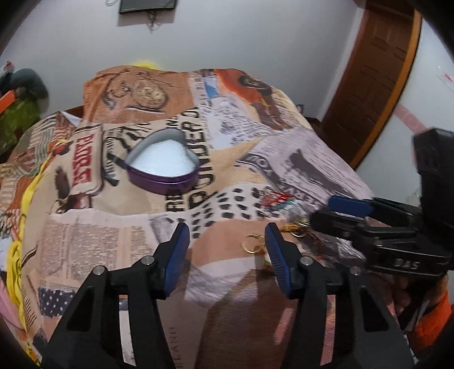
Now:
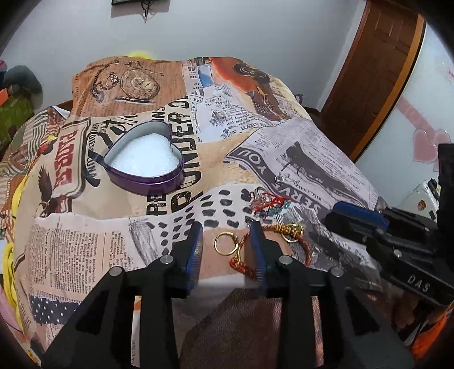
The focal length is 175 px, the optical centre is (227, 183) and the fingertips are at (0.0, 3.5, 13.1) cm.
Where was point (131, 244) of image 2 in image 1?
[152, 237]
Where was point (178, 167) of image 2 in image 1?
[194, 170]
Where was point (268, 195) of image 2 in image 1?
[275, 193]
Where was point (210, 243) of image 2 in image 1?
[229, 231]
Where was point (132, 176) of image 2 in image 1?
[153, 176]
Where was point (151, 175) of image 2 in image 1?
[170, 175]
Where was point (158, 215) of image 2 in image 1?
[176, 212]
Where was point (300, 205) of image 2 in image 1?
[303, 202]
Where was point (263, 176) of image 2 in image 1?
[270, 178]
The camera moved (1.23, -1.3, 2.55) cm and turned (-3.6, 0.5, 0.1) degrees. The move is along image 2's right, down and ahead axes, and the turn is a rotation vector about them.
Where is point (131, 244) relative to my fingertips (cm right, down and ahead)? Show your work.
Match in image 1: (152, 237)
Lens distortion: too large to triangulate
Estimated depth ≈ 14.5 cm
Right of the camera ≈ -9.4 cm
Down from the camera ≈ 6.0 cm
From the fingertips = (right, down, depth) - fingertips = (-9.4, 6.0, 14.5) - (0.0, 3.5, 13.1) = (-9.4, 2.5, 1.4) cm
If I closed now, would that point be between the fingertips? no
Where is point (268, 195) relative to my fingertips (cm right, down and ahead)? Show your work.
Match in image 1: (275, 193)
Lens distortion: small
With the camera's turn undone = (275, 193) rotated by (3.6, -0.5, -0.1) degrees = (273, 182)
Disparity in y = 182 - 195 = -13 px
Pixels from centre = 182 - 183 = -1 px
Depth = (focal length · move down - pixels from centre · move ahead) / disparity = (175 · (-1.3) - (-1) · 2.55) / (-13) = (-227.5 - (-2.55)) / (-13) = -224.95 / (-13) = 17.3 cm
Right of the camera ≈ 4.2 cm
Down from the camera ≈ 1.3 cm
From the fingertips = (right, down, depth) - fingertips = (4.2, 1.3, 17.3) - (0.0, 3.5, 13.1) = (4.2, -2.2, 4.2) cm
If I closed now, would that point be between the fingertips? no
